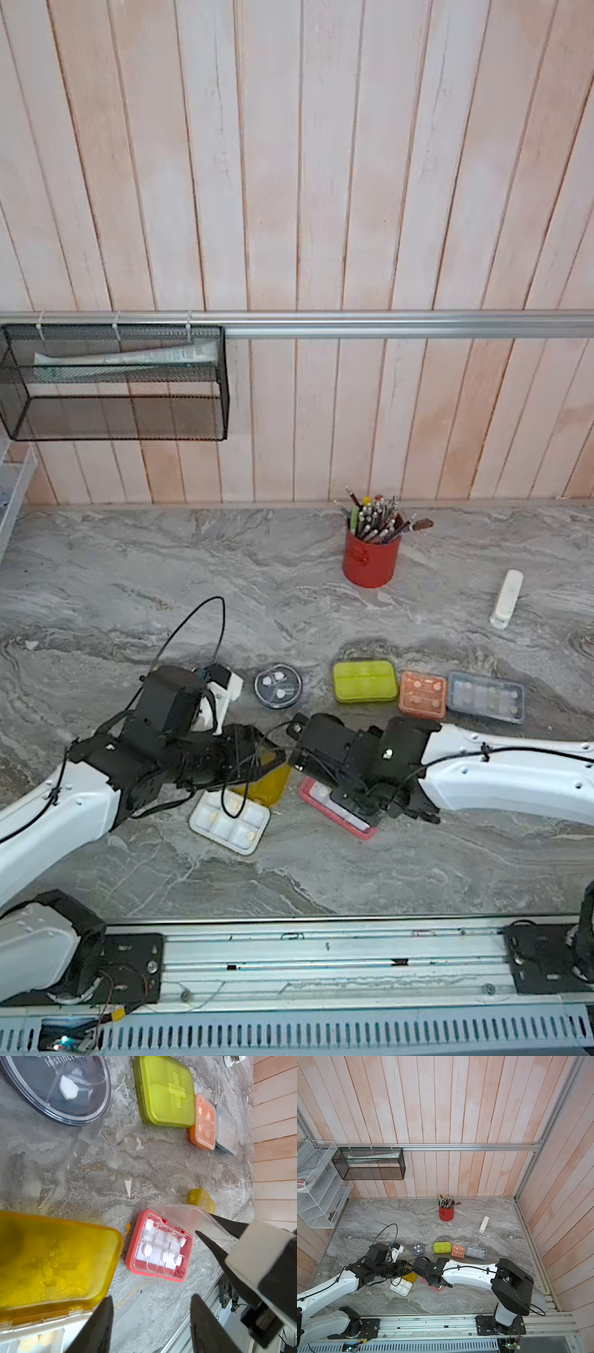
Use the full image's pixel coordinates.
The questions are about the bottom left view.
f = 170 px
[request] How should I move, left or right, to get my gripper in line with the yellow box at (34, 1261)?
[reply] Left.
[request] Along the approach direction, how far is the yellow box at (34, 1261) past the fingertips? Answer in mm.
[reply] Around 31 mm.
